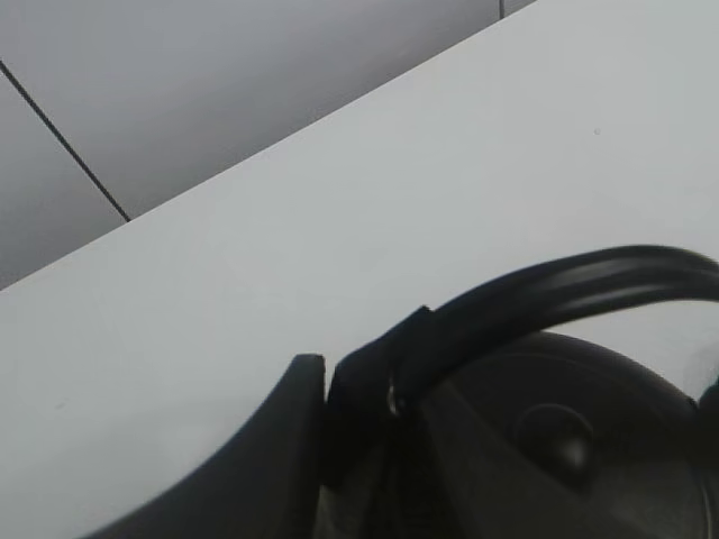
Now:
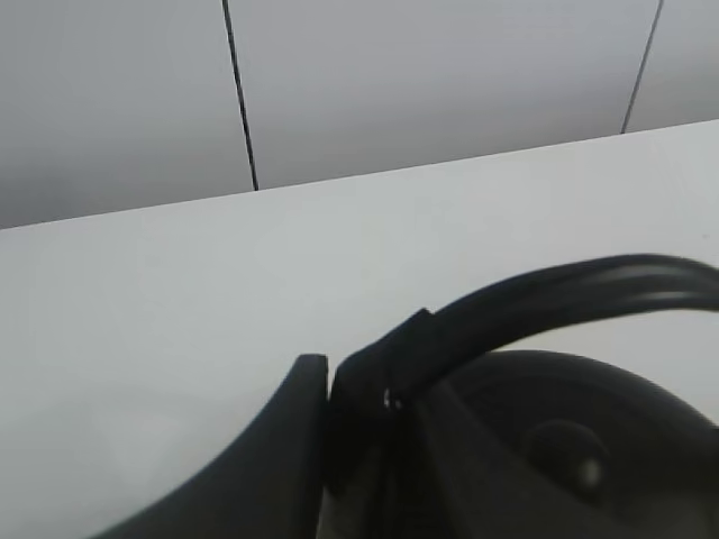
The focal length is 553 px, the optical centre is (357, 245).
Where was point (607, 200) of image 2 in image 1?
[492, 119]
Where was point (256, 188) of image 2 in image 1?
[127, 218]
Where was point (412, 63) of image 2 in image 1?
[237, 26]
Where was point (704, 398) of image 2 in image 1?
[630, 343]
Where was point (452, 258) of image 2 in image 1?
[341, 251]
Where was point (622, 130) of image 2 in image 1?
[501, 14]
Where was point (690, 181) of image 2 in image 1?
[577, 64]
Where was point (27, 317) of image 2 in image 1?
out of view
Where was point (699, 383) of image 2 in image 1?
[621, 326]
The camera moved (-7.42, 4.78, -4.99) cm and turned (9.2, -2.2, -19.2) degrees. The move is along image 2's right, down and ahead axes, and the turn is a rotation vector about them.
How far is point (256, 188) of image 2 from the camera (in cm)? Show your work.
Same point in image 1: (127, 218)
Lens distortion: small
Corrected for the turn = (127, 218) rotated by (-9.2, 2.2, 19.2) degrees = (159, 236)
Parallax in x = 159 - 256 = -97 px
Pixels from centre = 159 - 357 = -198 px
Depth = (focal length · move right - pixels from centre · move ahead) / parallax = (553 · (-7.42) - (-198) · (-4.99)) / (-97) = (-4103.26 - 988.02) / (-97) = -5091.28 / (-97) = 52.5 cm
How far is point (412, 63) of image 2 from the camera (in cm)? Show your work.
Same point in image 1: (237, 26)
Lens distortion: small
Corrected for the turn = (237, 26) rotated by (-9.2, 2.2, 19.2) degrees = (324, 101)
Parallax in x = 324 - 412 = -88 px
Pixels from centre = 324 - 357 = -33 px
Depth = (focal length · move right - pixels from centre · move ahead) / parallax = (553 · (-7.42) - (-33) · (-4.99)) / (-88) = (-4103.26 - 164.67) / (-88) = -4267.93 / (-88) = 48.5 cm
